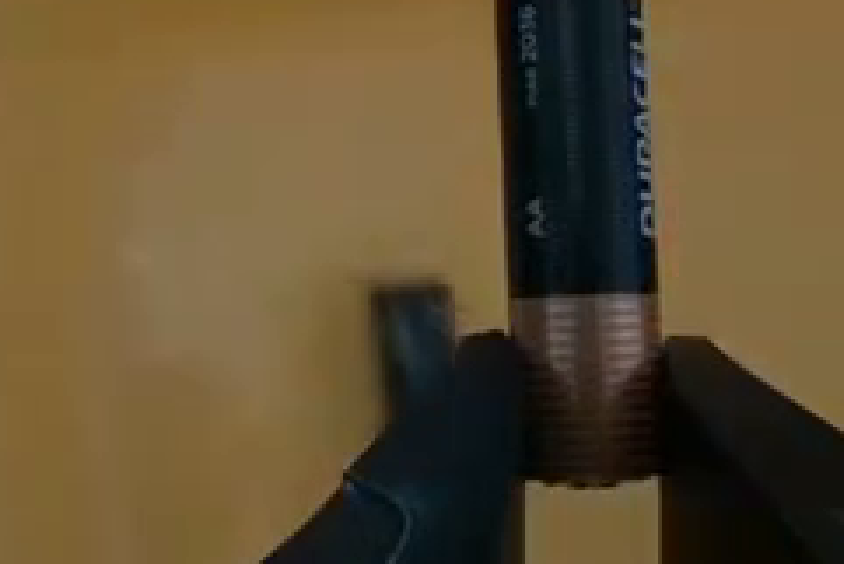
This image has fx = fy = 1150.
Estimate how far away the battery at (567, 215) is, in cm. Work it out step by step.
Physical size: about 1.3 cm
Edge pixels: (504, 218), (655, 212)
Size in the image = sqrt((655 - 504)^2 + (218 - 212)^2) = 151 px
Depth = focal length * physical size / size in the image = 1150 * 1.3 / 151 = 9.9 cm
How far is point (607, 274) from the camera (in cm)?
9.4
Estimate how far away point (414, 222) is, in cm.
21.1
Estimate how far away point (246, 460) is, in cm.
20.4
